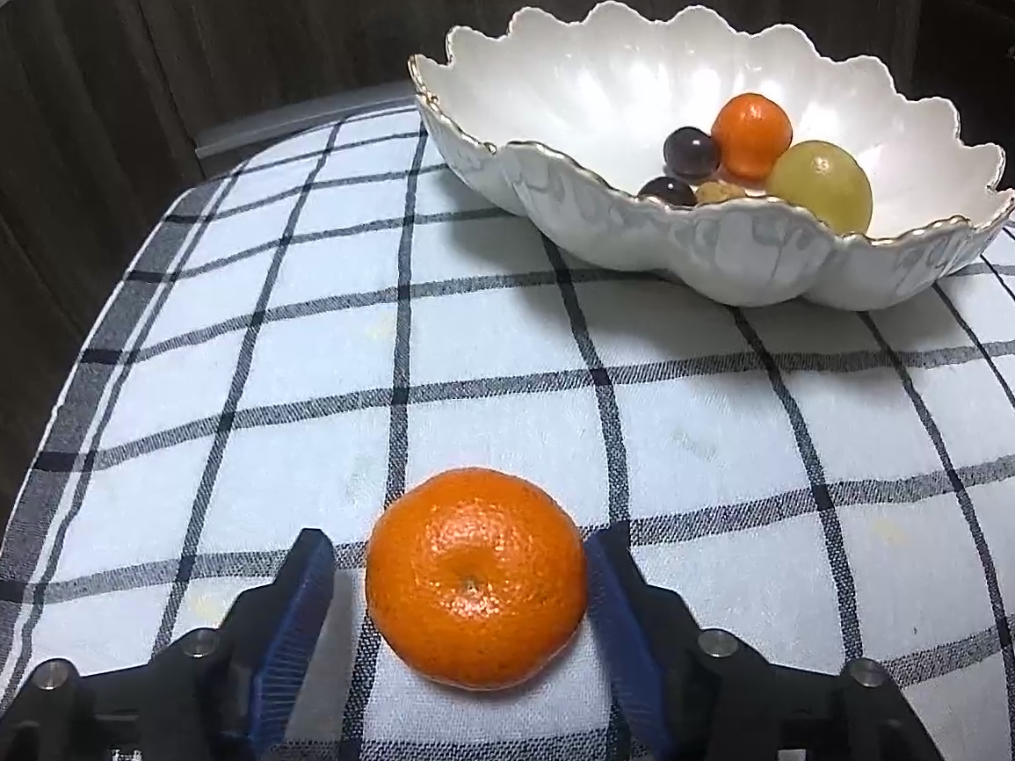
Question: The mandarin at <475, 567> — how wide is it in reality in centimeters? Digits only.
Answer: 4.3

Question: how far apart the mandarin at <475, 567> and the white scalloped bowl at <554, 115>
Report lengths in centimeters. Digits only.
Answer: 26.3

Question: How far into the scene is the white scalloped bowl, counting from the camera in centimeters? Digits only.
Answer: 26.9

Question: What's the distance from my viewpoint to the mandarin at <475, 567> in centimeters? Digits only.
Answer: 9.6

